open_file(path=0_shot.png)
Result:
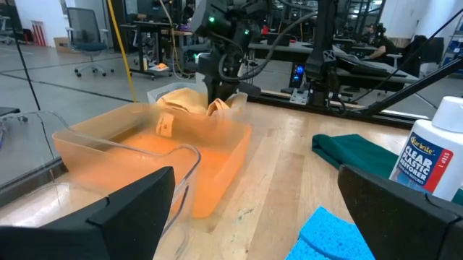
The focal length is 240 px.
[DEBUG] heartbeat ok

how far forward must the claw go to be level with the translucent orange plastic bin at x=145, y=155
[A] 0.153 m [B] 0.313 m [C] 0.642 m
[A] 0.153 m
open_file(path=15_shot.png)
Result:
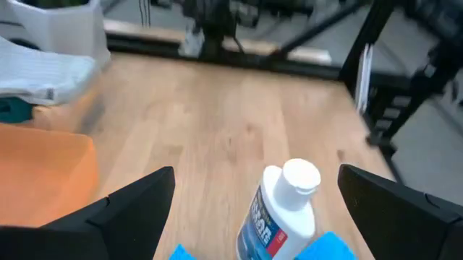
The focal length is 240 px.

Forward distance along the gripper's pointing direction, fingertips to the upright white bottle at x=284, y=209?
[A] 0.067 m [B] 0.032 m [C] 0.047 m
[C] 0.047 m
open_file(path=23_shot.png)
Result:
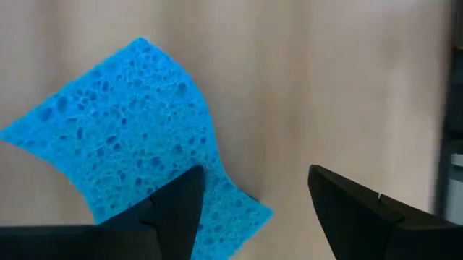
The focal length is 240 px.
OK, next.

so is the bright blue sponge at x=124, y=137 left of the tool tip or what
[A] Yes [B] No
[A] Yes
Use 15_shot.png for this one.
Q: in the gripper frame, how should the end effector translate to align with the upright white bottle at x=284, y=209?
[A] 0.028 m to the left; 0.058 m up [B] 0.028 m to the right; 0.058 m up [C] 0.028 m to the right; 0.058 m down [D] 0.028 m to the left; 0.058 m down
[C] 0.028 m to the right; 0.058 m down
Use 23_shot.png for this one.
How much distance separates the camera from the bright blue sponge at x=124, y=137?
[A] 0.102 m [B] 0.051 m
[A] 0.102 m
